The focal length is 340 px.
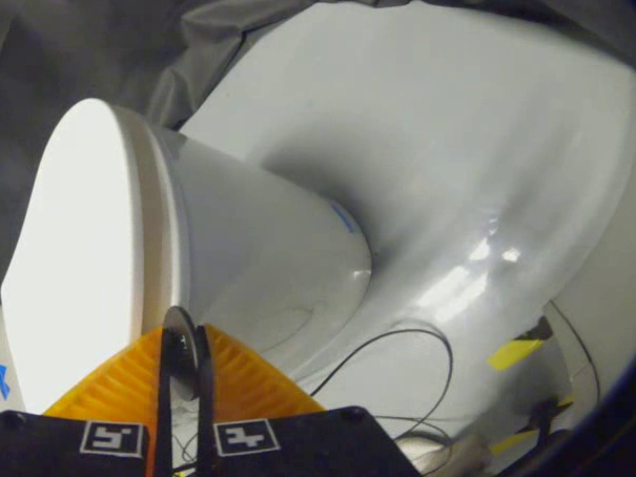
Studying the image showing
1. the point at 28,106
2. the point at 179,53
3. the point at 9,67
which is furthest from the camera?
the point at 179,53

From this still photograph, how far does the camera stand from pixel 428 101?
1.508 ft

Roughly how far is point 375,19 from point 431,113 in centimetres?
24.9

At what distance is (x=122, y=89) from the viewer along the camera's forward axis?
683 millimetres

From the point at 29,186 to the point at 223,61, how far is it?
680mm

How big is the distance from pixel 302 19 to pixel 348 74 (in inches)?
9.19

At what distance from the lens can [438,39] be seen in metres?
0.438

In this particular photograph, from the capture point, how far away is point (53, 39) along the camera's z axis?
1.479 ft

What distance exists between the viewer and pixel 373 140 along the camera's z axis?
0.511 metres

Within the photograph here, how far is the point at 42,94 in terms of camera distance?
1.755ft

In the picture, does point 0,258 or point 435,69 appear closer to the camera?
point 435,69

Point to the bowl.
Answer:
(272,254)

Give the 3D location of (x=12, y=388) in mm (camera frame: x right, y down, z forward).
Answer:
(-405, 291, 300)

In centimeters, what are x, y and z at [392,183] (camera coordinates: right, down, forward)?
(11.5, -8.7, 48.9)

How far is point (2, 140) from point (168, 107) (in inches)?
18.63

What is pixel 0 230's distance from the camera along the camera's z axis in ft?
2.219

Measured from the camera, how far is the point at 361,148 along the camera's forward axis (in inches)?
20.56

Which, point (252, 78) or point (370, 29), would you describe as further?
point (252, 78)
